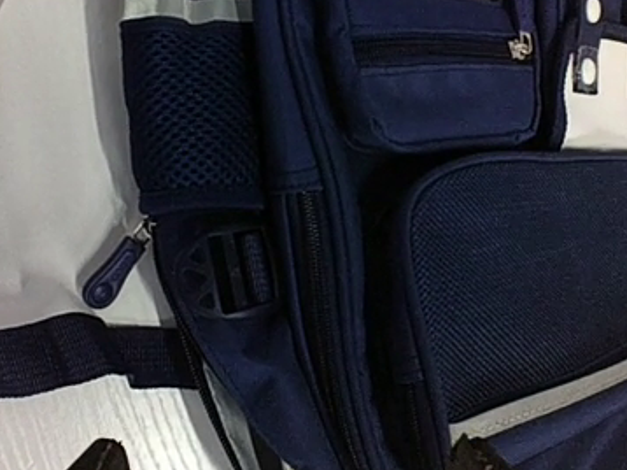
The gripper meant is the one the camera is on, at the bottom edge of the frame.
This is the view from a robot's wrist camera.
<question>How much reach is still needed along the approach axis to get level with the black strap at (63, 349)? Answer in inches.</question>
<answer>3.0 in</answer>
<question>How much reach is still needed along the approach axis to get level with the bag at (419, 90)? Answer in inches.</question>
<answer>6.0 in</answer>
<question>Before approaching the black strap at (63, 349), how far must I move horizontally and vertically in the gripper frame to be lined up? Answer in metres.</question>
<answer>left 0.079 m / down 0.049 m</answer>
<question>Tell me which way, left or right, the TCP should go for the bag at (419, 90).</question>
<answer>right</answer>
